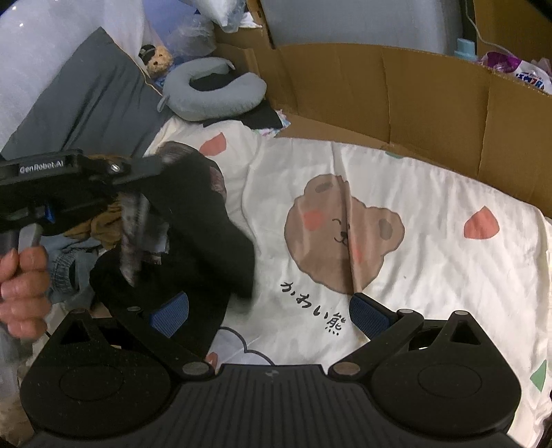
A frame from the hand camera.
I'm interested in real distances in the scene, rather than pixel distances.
### What distance is there between the spot at pixel (x=154, y=139) and the spot at pixel (x=269, y=340)?
59.5 cm

### Depth check: which is nearer the camera, the spot at pixel (x=269, y=340) or the spot at pixel (x=187, y=116)?
the spot at pixel (x=269, y=340)

### Work out how far the spot at pixel (x=276, y=132) is from the camera's viewpoint.
65.7 cm

